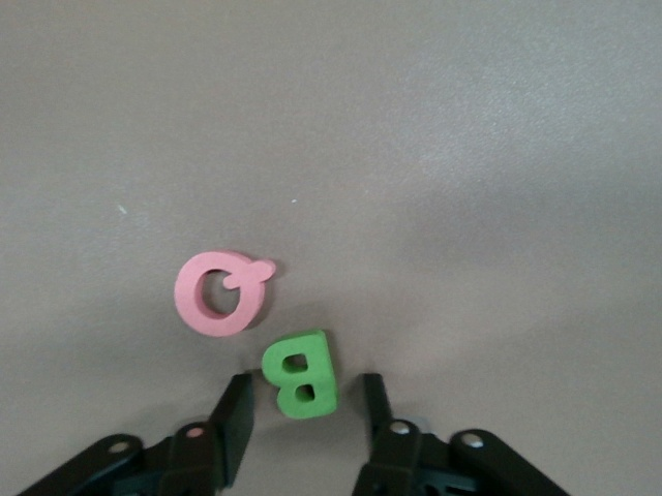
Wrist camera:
Q1. Guess how far the spot at [220, 389] is from the lens. [m] Digits only.
A1. 0.160

Q2. Could you work out the distance between the spot at [104, 341] and the spot at [182, 173] (m)? Digits only.
A2. 0.076

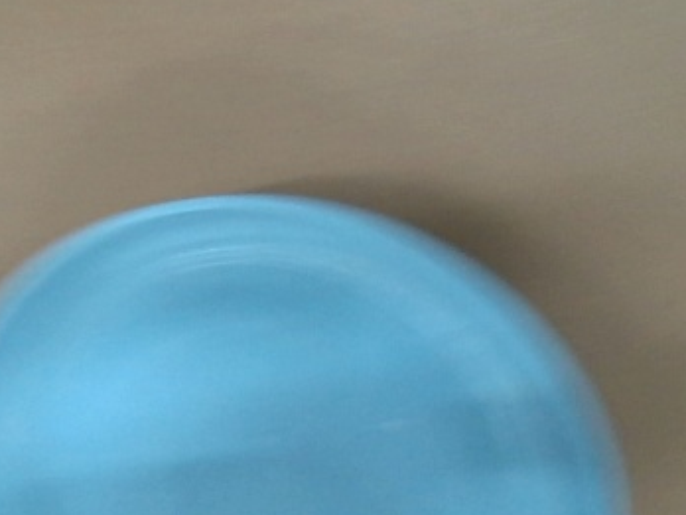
Q3. Guess how far the spot at [606, 399] is from the lens. [m] Digits only.
A3. 0.219

Q4. Could you work out the distance between the spot at [460, 452] and the spot at [280, 64] (m)? Digits only.
A4. 0.120

